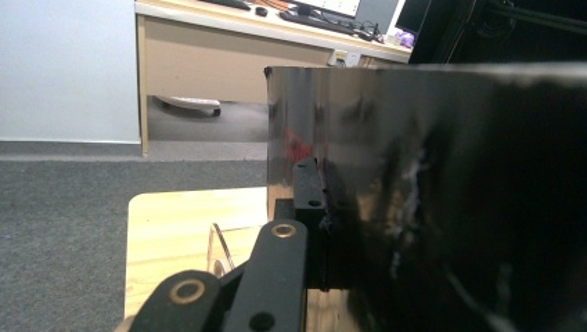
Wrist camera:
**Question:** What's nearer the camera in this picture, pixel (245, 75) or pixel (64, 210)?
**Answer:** Pixel (64, 210)

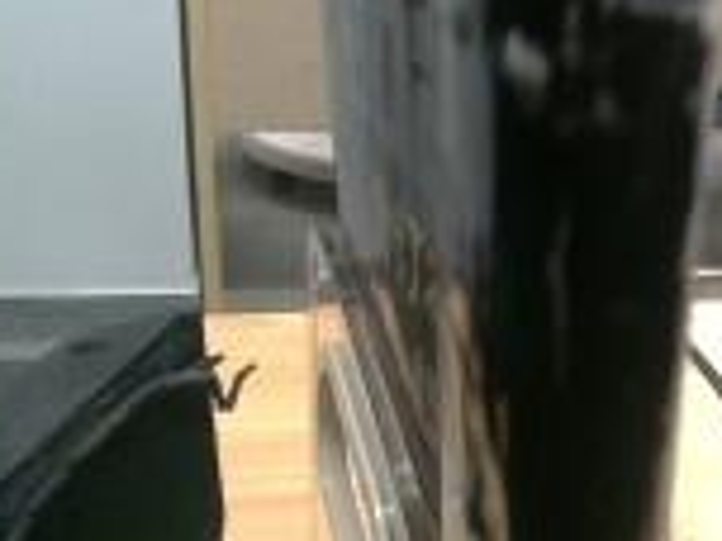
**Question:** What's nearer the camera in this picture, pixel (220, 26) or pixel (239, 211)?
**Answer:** Pixel (220, 26)

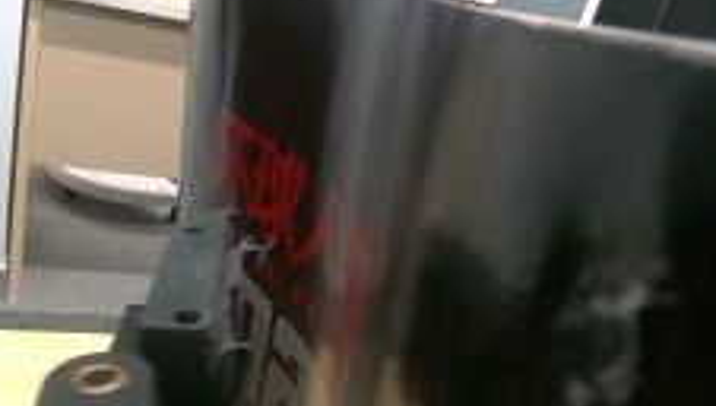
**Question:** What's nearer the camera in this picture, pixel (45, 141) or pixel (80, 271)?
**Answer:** Pixel (45, 141)

